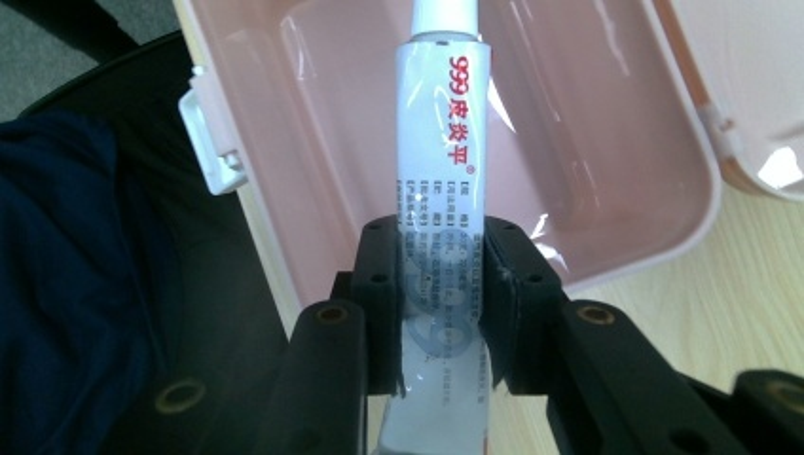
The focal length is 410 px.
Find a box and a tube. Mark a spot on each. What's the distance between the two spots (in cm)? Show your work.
Box: pixel (586, 143), depth ≈ 26.4 cm
Tube: pixel (442, 171), depth ≈ 9.3 cm
Gap across the image ≈ 11.7 cm
Depth gap = 26.4 - 9.3 = 17.1 cm
Total distance = √(gap across the image² + depth gap²) = √(11.7² + 17.1²) = 20.7 cm
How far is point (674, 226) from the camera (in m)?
0.157
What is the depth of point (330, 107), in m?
0.280
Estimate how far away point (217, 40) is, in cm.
16.6
